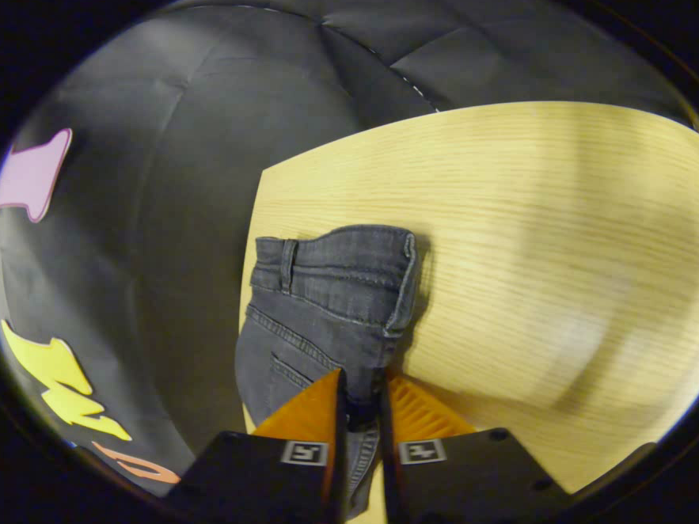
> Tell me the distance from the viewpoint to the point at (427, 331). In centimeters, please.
I'd say 12.2 centimeters.
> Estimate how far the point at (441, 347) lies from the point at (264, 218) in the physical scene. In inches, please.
roughly 13.1 inches
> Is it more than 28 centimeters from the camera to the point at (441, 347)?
no
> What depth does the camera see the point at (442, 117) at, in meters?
Around 0.124 meters.
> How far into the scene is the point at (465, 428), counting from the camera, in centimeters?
6.9 centimeters.
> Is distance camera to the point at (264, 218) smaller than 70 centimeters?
yes
